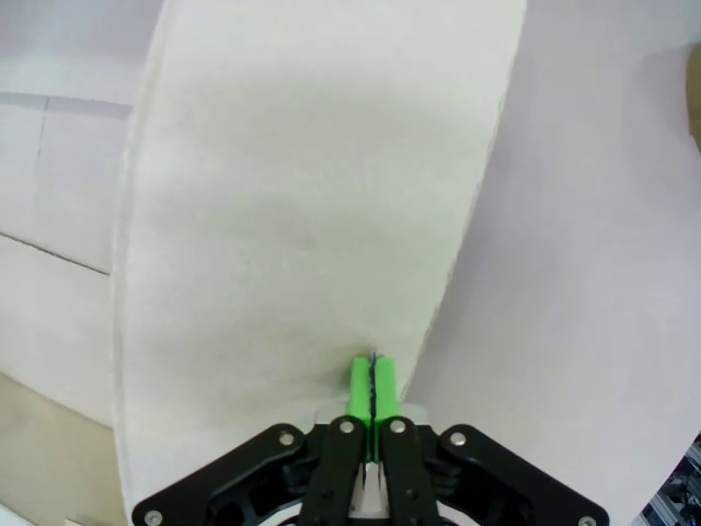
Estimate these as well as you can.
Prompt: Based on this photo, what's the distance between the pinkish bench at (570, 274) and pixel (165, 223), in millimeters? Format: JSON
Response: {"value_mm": 213}

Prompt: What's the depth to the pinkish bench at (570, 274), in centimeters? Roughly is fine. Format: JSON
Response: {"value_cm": 21}

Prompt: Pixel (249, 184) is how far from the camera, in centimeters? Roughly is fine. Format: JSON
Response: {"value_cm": 10}

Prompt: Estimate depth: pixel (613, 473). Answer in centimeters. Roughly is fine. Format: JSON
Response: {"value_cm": 27}

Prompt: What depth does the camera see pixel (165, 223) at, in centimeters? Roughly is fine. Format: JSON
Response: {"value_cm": 10}

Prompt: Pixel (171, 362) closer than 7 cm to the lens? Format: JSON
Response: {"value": false}

